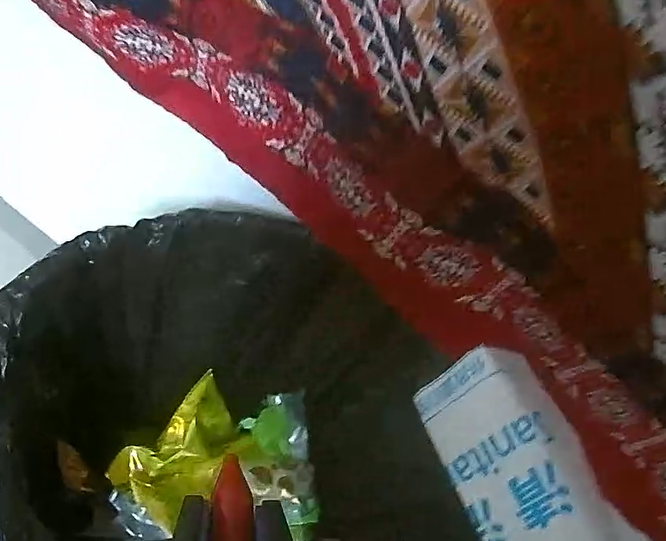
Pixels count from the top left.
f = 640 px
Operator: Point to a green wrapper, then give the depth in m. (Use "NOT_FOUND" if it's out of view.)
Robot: 283,424, 0.440 meters
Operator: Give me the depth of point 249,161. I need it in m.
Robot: 0.294 meters
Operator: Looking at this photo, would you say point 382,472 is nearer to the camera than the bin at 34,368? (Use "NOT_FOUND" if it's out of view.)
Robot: no
